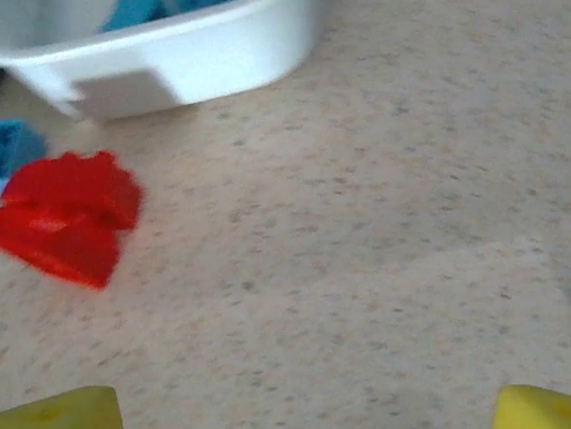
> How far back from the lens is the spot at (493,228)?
20.7 cm
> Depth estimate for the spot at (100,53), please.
20.1 cm
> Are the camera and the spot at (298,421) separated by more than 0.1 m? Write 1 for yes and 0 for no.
1
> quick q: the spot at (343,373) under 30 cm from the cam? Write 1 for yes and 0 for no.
1
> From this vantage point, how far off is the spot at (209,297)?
21.7 cm
